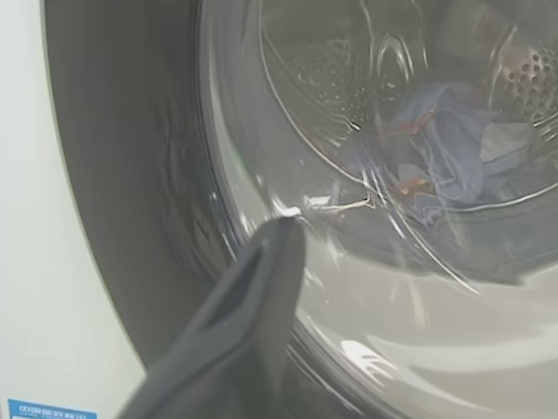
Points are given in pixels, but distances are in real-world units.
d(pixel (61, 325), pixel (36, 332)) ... 0.02 m
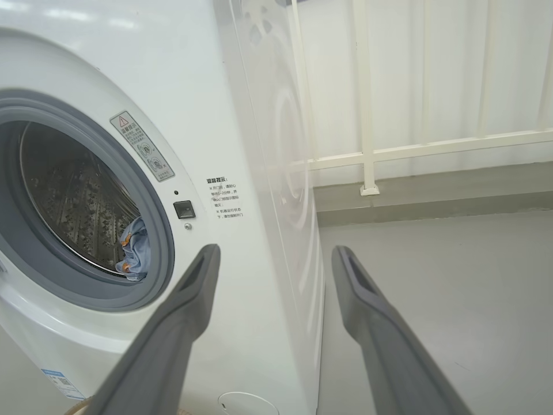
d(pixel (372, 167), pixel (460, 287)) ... 0.50 m
